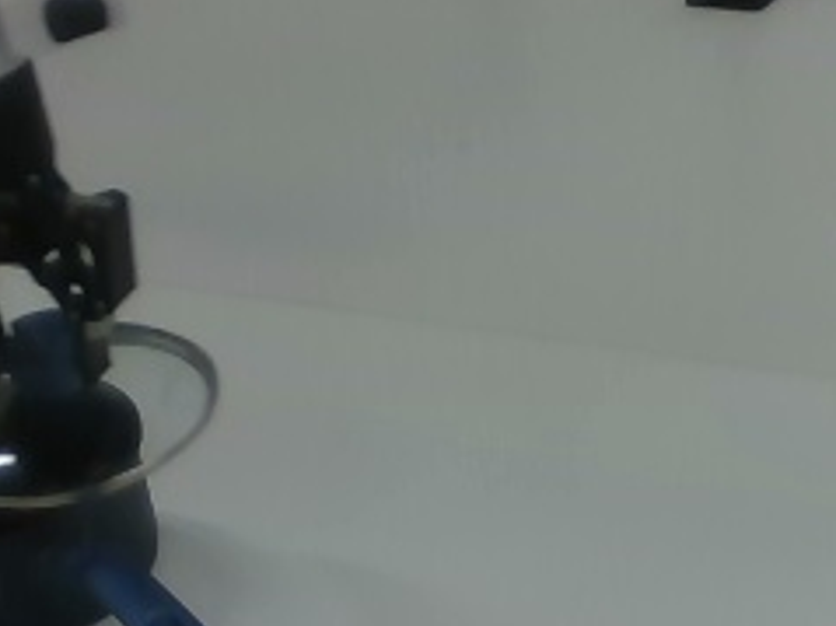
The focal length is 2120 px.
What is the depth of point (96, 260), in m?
1.072
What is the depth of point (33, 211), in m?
1.070
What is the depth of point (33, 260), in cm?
108.0
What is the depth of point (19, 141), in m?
1.046
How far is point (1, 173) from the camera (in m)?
1.045
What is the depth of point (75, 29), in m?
1.036
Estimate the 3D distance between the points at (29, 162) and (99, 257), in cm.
5.8
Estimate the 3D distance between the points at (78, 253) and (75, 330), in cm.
4.0
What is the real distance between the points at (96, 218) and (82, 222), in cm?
0.9
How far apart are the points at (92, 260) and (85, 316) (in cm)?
3.7
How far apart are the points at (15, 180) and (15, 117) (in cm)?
3.6
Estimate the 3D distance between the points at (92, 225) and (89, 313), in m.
0.059
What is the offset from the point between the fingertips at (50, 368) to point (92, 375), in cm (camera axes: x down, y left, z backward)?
0.4, -2.6, 2.4
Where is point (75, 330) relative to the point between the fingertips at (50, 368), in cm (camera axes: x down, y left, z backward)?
-1.9, -1.9, 3.7
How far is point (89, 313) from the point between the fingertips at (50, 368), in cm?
5.7
